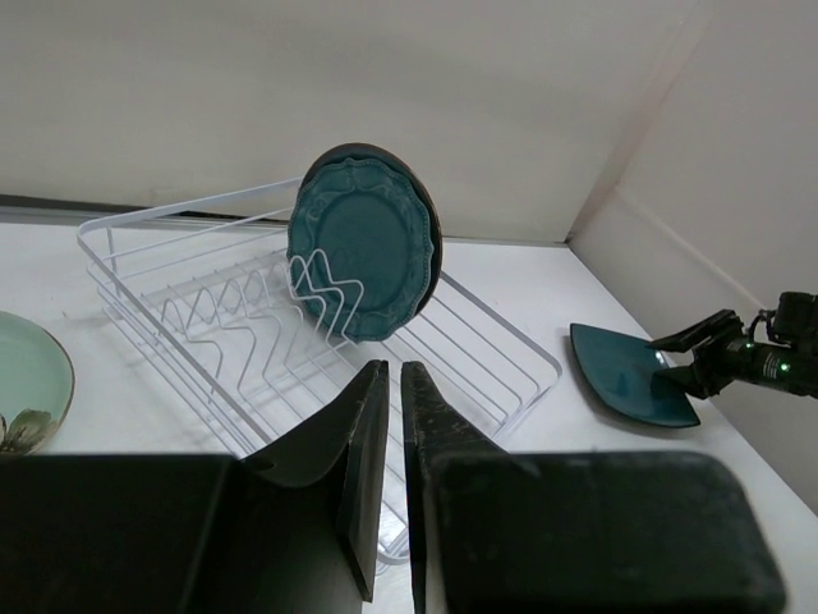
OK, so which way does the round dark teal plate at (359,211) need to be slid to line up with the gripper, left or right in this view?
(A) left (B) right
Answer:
(B) right
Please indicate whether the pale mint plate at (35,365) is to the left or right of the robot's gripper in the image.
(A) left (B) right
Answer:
(A) left
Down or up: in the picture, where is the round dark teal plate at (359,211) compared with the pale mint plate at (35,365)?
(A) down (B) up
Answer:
(B) up
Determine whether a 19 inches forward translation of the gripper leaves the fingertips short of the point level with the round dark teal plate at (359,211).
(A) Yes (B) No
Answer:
(B) No
